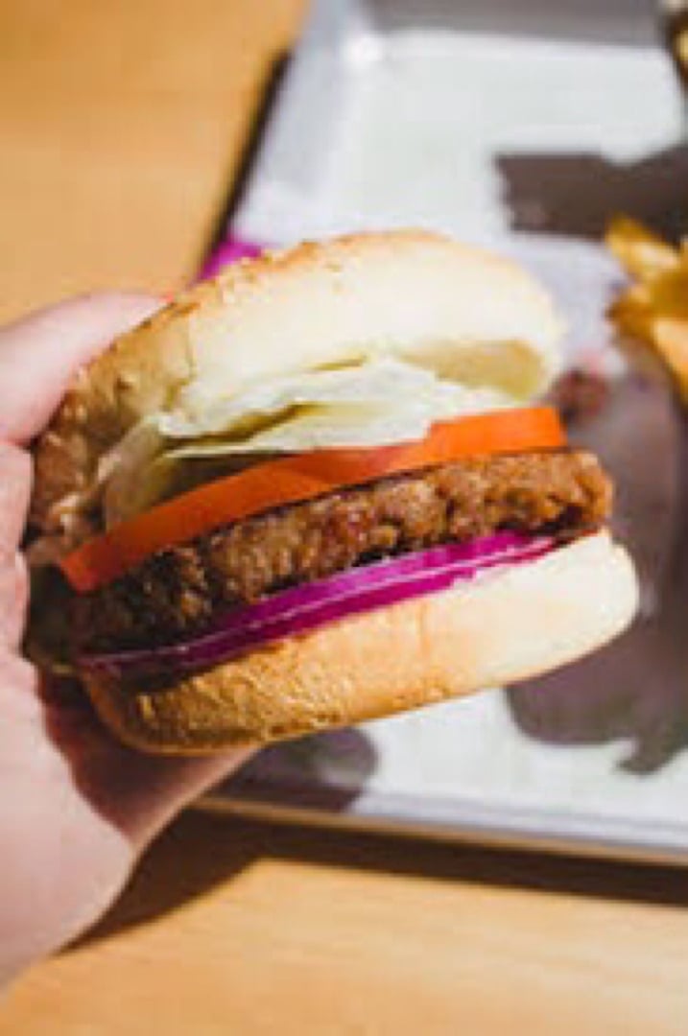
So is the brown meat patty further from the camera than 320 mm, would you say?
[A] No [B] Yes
B
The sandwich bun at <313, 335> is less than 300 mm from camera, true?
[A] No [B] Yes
A
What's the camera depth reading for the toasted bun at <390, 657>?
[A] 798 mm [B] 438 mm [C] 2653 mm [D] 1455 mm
B
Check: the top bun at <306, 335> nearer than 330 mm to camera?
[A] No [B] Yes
A
